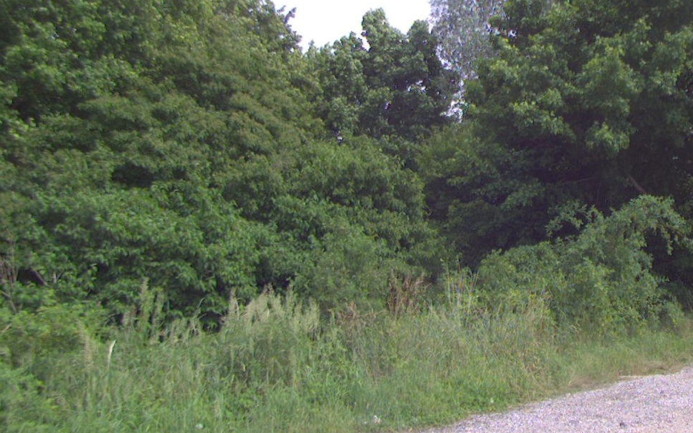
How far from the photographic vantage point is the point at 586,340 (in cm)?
965

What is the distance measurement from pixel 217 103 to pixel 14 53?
3116 mm

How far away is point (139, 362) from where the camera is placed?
22.8 feet

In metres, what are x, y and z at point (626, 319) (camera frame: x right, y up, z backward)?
(4.59, -1.64, -11.17)

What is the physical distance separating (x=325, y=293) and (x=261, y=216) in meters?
2.30

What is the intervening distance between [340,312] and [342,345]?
460 mm

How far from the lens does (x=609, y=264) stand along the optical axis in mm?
11187

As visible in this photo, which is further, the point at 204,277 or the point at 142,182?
the point at 142,182

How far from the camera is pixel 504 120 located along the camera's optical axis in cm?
1447

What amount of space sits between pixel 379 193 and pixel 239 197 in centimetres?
230

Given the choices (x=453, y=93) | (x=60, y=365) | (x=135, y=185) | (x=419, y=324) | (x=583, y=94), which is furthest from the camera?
(x=453, y=93)

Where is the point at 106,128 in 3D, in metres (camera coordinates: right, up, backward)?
(-3.49, 1.25, -11.01)

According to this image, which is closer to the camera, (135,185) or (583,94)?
(135,185)

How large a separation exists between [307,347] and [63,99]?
7.52 metres

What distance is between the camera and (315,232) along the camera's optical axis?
1083 cm

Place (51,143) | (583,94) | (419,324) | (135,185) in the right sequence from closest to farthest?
(419,324) → (135,185) → (51,143) → (583,94)

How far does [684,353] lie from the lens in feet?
31.9

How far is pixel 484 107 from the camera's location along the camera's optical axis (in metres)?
14.2

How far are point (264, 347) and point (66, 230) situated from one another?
3437mm

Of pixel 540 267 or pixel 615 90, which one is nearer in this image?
pixel 540 267

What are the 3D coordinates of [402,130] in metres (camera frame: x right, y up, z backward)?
(2.36, 3.42, -29.41)

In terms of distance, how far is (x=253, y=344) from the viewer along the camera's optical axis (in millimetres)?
7356

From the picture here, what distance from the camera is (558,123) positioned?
1188cm
